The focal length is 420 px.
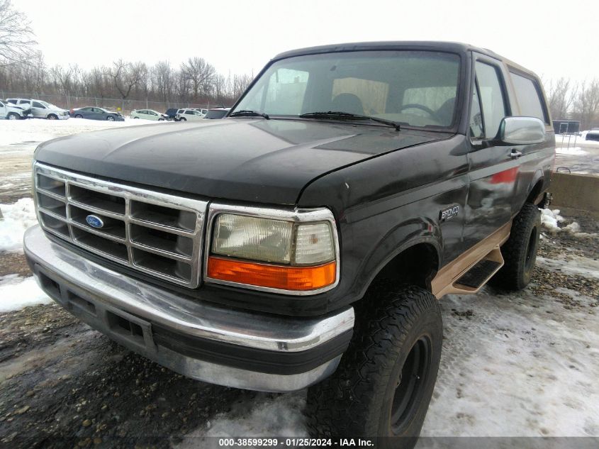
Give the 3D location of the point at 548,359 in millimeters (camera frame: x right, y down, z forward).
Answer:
(1694, 922, 2834)

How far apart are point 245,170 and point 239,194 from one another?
115 millimetres

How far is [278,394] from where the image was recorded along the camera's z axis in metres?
2.33

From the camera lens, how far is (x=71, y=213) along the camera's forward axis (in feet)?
6.46

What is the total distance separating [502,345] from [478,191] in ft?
4.15

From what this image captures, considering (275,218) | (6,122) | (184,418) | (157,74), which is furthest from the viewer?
(157,74)

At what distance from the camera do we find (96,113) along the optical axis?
35875 millimetres

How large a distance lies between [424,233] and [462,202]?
534 millimetres

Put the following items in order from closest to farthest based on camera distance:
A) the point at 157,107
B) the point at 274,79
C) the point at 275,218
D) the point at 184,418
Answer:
the point at 275,218, the point at 184,418, the point at 274,79, the point at 157,107

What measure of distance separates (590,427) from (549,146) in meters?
2.93

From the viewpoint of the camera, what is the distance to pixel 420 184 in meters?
1.86

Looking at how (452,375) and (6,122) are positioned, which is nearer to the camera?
(452,375)

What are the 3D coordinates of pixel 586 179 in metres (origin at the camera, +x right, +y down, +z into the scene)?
(4.75, -0.74, 6.89)

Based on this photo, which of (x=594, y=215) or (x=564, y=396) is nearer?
(x=564, y=396)

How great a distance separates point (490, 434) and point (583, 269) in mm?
3413

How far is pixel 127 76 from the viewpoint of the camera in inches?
2477

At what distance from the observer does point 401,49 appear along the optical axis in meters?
2.71

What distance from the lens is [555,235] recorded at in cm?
609

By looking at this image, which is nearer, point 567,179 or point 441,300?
point 441,300

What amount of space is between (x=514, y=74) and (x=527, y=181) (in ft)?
3.10

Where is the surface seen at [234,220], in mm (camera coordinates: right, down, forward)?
(-224, -12, 1444)

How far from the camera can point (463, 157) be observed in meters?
2.27

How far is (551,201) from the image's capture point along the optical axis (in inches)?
288
